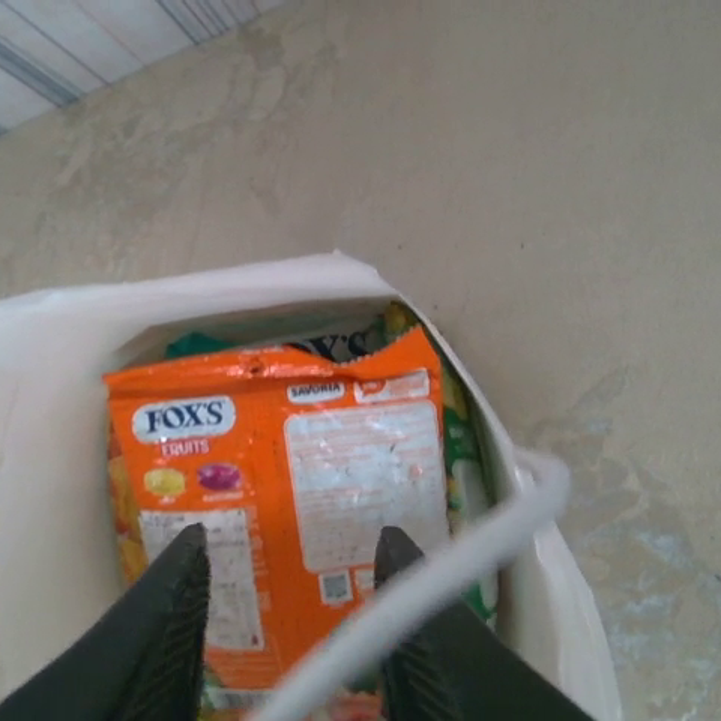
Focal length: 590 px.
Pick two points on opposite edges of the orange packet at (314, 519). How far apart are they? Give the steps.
True size ≈ 14.1 cm
Edges: (119, 542), (445, 504)
Apparent size = sqrt((445 - 119)^2 + (542 - 504)^2) = 328 px
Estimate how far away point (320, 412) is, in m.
0.225
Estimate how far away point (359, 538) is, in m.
0.227
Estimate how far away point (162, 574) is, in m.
0.080
